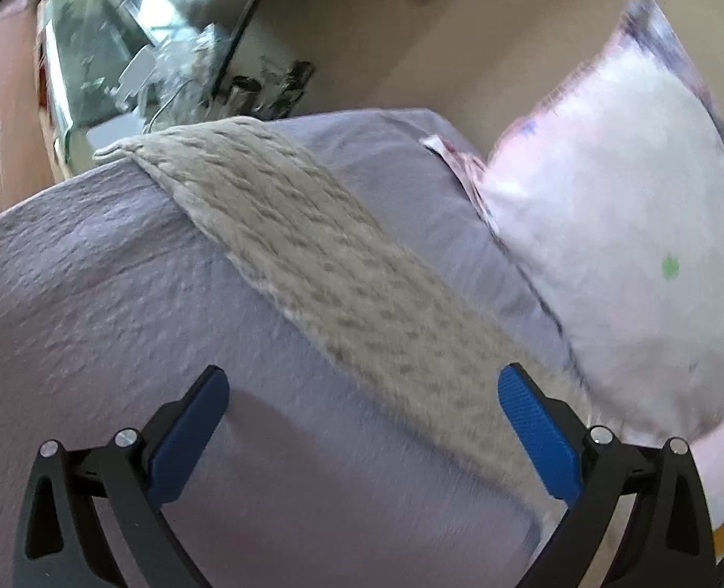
1. How much distance separates the camera from the lavender bed sheet at 92,304?
Roughly 0.096 metres
2. Can you tell how far the spot at pixel 564,319 is from the camera?
Roughly 0.268 metres
3. Give me the depth of the spot at pixel 206,124.
Roughly 0.160 metres
